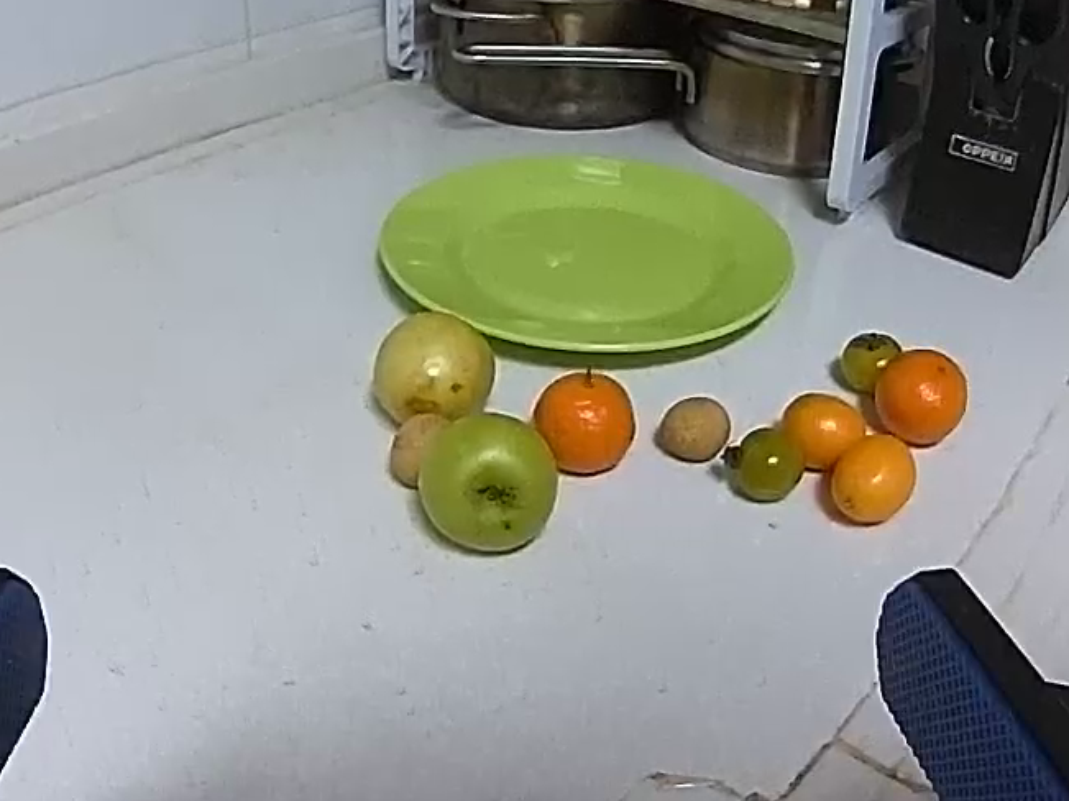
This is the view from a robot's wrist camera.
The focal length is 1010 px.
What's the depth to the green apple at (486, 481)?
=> 344 mm
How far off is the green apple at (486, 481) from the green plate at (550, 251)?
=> 234 mm
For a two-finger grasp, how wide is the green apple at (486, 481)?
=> 48 mm
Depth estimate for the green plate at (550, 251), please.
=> 558 mm
